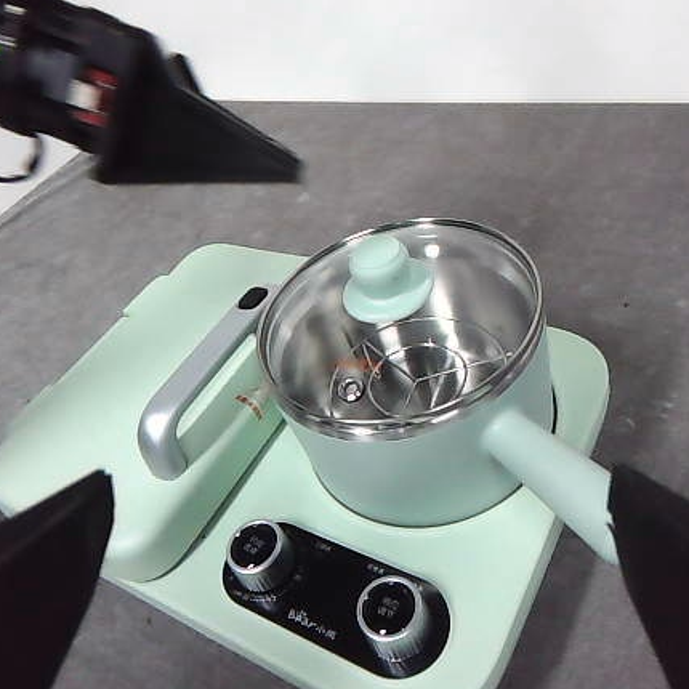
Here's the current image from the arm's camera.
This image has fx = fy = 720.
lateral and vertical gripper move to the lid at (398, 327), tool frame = 2.0 centimetres right, then 7.4 centimetres down.
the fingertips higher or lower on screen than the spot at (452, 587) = Higher.
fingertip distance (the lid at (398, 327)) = 26.9 centimetres.
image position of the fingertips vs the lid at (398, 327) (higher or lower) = Lower.
